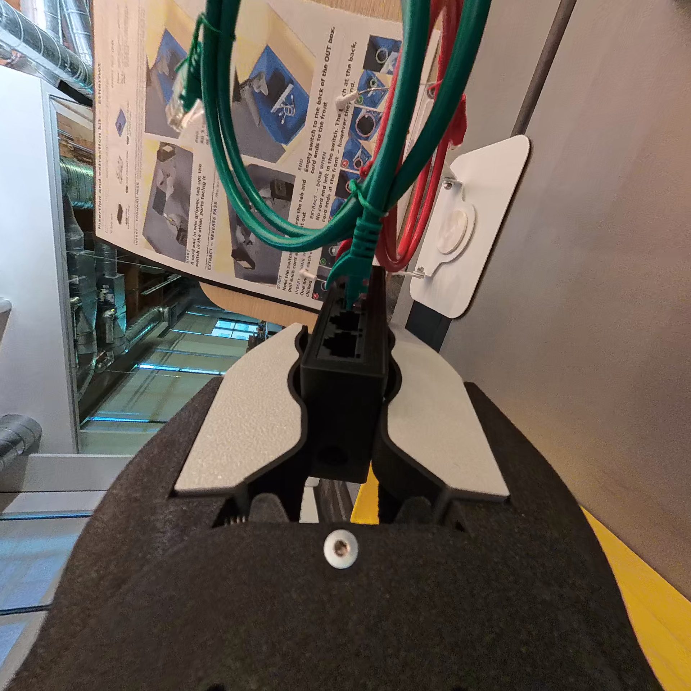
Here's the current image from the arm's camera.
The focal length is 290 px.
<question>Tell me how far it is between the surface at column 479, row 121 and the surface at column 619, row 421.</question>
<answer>43.0 cm</answer>
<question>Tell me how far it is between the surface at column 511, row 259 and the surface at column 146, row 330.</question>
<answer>587.9 cm</answer>
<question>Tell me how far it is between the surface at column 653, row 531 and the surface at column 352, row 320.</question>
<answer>25.7 cm</answer>
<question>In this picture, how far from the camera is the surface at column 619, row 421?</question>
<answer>21.8 cm</answer>
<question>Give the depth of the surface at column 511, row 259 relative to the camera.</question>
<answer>33.1 cm</answer>
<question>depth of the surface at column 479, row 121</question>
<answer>41.8 cm</answer>
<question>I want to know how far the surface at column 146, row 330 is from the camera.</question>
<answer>497.4 cm</answer>
